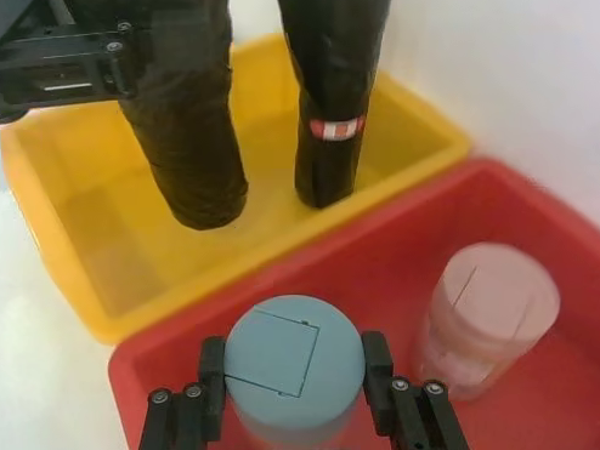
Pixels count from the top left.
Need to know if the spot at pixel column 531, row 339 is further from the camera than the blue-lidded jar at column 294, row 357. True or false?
True
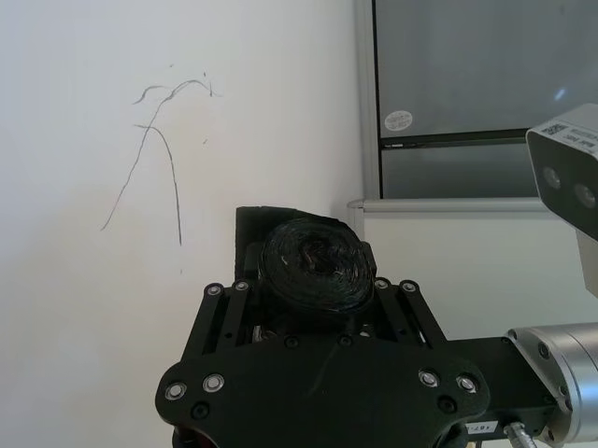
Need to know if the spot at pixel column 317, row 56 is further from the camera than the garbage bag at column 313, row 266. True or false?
True
